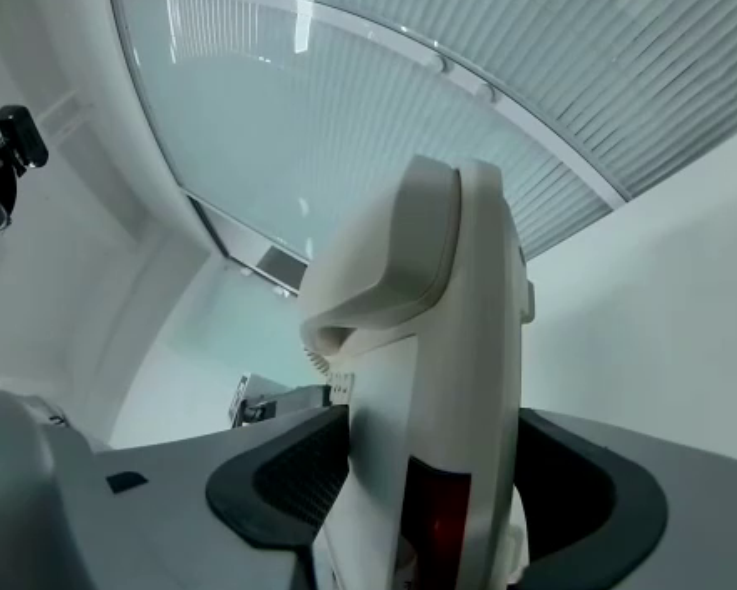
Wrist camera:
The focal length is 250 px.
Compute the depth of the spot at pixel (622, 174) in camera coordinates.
281 mm or so.
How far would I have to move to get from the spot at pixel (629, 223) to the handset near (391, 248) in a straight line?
That's roughly 459 mm.
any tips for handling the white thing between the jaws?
keep a firm but gentle grip on its sides so the smooth plastic doesn't slip.
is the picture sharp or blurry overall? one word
blurry
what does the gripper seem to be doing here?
holding a white plastic device
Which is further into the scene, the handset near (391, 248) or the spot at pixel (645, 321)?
The spot at pixel (645, 321), I'd say.
